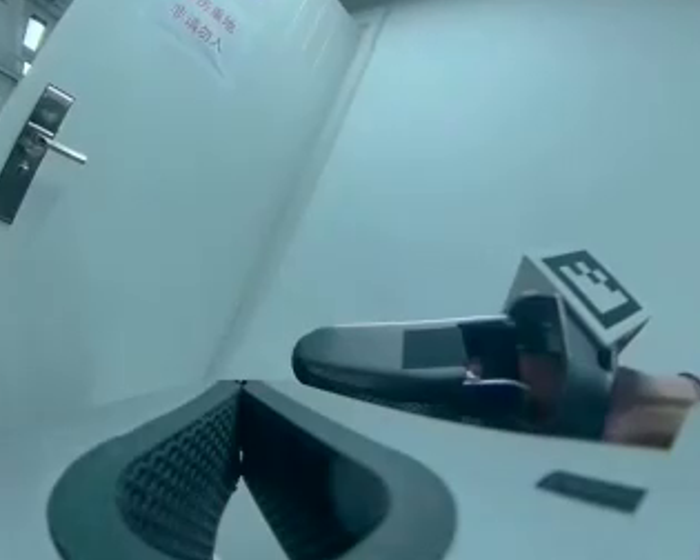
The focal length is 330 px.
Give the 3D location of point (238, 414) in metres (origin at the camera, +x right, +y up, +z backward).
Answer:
(-0.033, -0.045, -0.104)

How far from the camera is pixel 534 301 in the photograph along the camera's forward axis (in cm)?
17.8

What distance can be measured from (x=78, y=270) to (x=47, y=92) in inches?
17.84

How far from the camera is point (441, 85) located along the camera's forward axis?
100.3cm

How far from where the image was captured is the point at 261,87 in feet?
2.975

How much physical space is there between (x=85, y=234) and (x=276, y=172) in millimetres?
640

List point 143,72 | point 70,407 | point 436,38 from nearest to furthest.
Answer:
point 143,72, point 70,407, point 436,38

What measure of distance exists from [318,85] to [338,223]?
20.54 inches

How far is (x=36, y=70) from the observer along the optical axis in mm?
418

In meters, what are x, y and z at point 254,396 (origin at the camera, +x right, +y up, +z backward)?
(-0.027, -0.037, -0.100)

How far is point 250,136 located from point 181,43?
351mm

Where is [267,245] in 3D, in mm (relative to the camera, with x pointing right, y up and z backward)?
(-278, 115, -1133)

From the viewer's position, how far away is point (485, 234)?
2.882ft

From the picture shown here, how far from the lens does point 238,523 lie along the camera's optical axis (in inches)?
27.61

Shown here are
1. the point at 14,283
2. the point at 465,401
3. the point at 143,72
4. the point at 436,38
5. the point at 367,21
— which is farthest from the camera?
the point at 367,21

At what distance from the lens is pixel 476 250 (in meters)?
0.882

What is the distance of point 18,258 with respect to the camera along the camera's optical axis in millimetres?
531

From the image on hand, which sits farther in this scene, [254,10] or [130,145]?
[254,10]

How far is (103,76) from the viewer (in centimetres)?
54.3

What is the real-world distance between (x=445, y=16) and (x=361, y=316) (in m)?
1.091

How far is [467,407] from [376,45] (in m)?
1.360

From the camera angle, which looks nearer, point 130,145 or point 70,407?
point 130,145

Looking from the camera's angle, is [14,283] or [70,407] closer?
[14,283]
